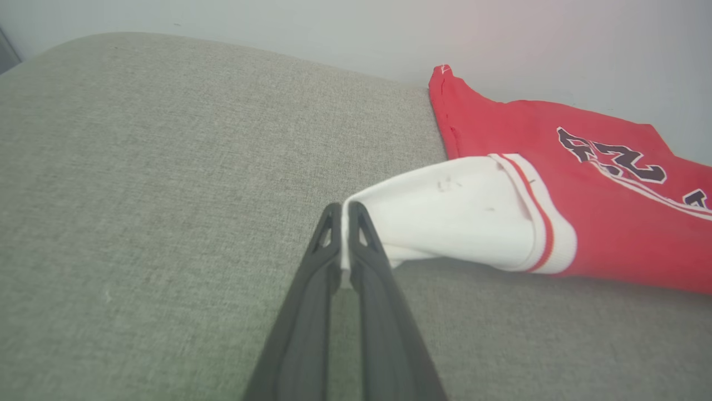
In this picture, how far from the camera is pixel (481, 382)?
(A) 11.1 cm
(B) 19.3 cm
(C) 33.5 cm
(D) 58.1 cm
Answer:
(A)
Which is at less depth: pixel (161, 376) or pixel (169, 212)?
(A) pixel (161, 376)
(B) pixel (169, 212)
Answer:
(A)
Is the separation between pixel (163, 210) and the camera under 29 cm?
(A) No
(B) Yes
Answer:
(B)
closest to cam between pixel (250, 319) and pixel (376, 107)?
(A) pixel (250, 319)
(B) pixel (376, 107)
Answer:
(A)
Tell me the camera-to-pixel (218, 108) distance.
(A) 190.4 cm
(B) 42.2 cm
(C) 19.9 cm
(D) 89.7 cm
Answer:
(C)
